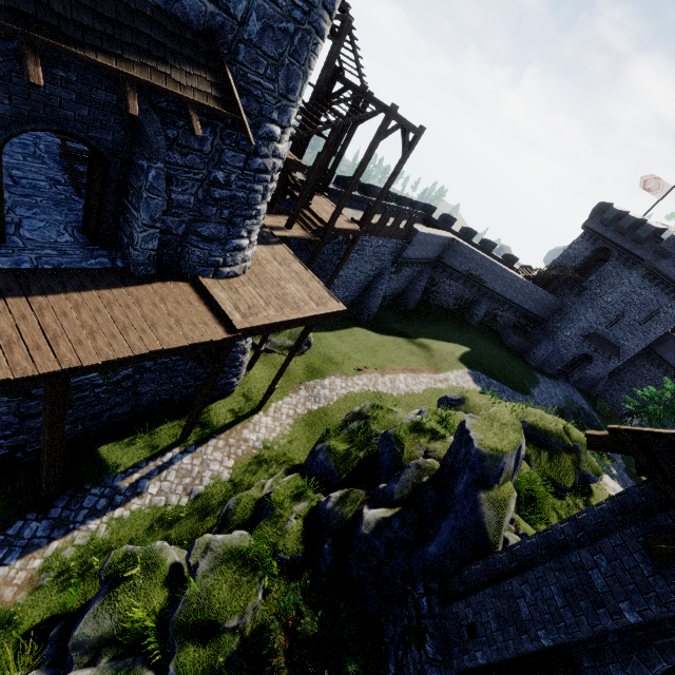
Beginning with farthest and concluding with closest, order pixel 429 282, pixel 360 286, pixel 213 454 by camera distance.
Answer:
1. pixel 429 282
2. pixel 360 286
3. pixel 213 454

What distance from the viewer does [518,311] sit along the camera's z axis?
39.3 m

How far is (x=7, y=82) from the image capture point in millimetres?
5895

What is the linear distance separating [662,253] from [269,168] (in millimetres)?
38519

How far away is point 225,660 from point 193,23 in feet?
41.0

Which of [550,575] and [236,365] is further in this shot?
[236,365]

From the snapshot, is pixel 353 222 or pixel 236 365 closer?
pixel 236 365

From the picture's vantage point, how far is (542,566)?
594 centimetres

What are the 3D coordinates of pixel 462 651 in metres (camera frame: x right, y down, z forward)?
(2.46, 6.17, 6.64)

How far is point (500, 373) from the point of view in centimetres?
3158

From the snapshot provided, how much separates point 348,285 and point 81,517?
21.2m

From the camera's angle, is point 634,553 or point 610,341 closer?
point 634,553

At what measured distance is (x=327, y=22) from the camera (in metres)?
7.90

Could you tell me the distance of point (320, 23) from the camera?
7.79 metres

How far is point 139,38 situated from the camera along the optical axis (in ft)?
18.8

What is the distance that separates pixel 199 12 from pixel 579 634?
12.3 meters

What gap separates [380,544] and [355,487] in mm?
1885

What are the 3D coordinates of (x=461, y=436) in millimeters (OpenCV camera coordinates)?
(3267, 2600, 8898)

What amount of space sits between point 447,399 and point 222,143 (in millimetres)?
13508

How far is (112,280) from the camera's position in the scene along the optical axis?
852cm

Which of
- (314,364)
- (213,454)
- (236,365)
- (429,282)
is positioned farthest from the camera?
(429,282)

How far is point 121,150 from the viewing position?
307 inches

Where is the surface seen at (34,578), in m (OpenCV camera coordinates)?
(-7.44, 5.91, 8.28)
